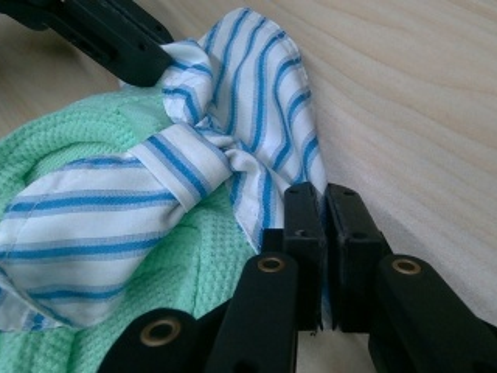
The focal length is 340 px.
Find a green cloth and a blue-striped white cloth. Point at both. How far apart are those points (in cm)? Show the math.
Green cloth: pixel (185, 275), depth ≈ 9.3 cm
Blue-striped white cloth: pixel (87, 221), depth ≈ 7.8 cm
Gap across the image ≈ 2.5 cm
Depth gap = 9.3 - 7.8 = 1.5 cm
Straight-line distance = √(gap across the image² + depth gap²) = √(2.5² + 1.5²) = 2.9 cm
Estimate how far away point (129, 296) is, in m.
0.091
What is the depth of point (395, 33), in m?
0.151
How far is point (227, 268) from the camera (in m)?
0.089
